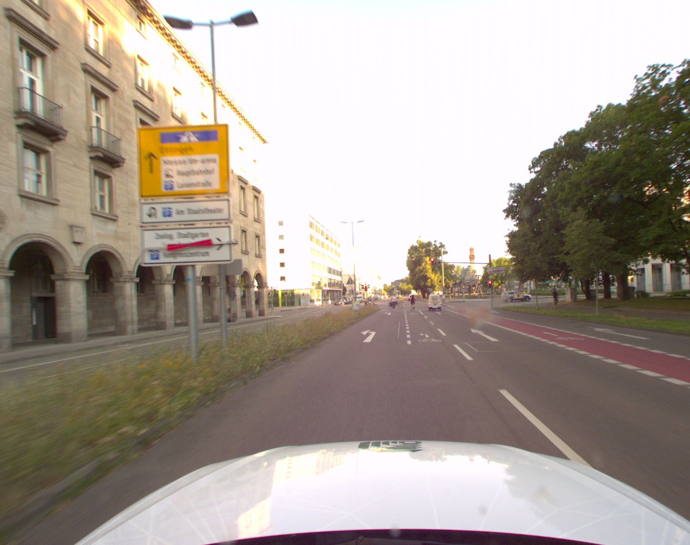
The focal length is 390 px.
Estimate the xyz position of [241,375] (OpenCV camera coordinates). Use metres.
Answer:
(-1.92, 1.95, 7.51)

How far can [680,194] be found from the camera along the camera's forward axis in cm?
1894

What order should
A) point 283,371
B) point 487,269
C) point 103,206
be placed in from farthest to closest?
point 487,269, point 103,206, point 283,371

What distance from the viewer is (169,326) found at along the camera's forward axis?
27109 mm

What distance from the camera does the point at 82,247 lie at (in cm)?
2068

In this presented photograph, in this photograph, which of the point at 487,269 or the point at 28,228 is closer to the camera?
the point at 28,228

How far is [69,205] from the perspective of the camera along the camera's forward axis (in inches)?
792

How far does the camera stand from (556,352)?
937 centimetres

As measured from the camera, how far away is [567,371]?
7.19m

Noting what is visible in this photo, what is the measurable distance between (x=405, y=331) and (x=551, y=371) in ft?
31.0

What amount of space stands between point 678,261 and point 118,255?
4522cm

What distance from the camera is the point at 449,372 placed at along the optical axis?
7514 millimetres

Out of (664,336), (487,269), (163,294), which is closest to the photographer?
(664,336)

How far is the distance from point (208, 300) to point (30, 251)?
18.4m

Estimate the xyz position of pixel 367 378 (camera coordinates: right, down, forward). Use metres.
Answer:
(0.47, 1.98, 7.20)

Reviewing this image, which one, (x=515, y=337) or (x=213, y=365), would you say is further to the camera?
(x=515, y=337)

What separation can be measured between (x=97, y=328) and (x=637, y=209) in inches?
1390

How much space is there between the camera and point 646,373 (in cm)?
666

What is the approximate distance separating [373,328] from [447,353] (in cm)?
867

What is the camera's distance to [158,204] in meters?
8.77

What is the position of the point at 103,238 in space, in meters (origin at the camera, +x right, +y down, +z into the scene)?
(-12.54, -1.71, 22.07)

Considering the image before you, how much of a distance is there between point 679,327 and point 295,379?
14918 millimetres

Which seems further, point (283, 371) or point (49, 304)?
point (49, 304)
